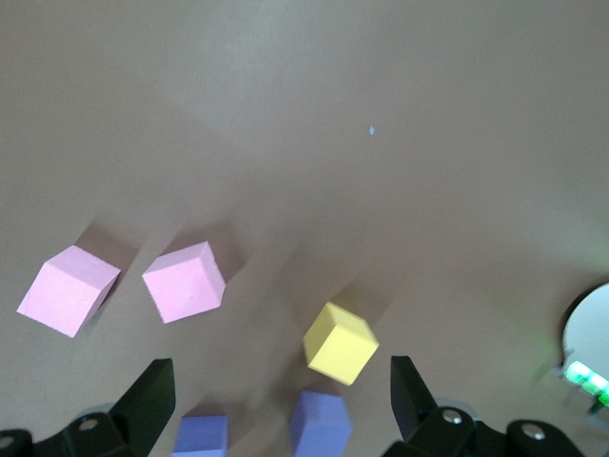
Determine the left-right offset of the pink block seen at (185, 281) from the fingertips.
a: 11.5 centimetres to the left
b: 11.5 centimetres to the right
Answer:
a
How far past the fingertips, in the pointing direction, is the purple block seen at (320, 424)?
a: 26.2 centimetres
b: 13.5 centimetres
c: 7.0 centimetres
Answer:
a
Are my fingertips within 95 centimetres of the purple foam cube seen at (202, 433)?
a: No
b: Yes
Answer:
b
Do we move right or left to line up with the purple block seen at (320, 424)?
a: right
b: left
Answer:
a
From the camera, how far is the pink block seen at (185, 281)?
a: 11.2 centimetres
b: 20.8 centimetres
c: 71.5 centimetres
d: 38.6 centimetres
Answer:
d
Find how much the purple block seen at (320, 424) is above or below the end effector axis, per the wrist camera.
a: 21.0 centimetres down
b: 21.0 centimetres up
Answer:
a
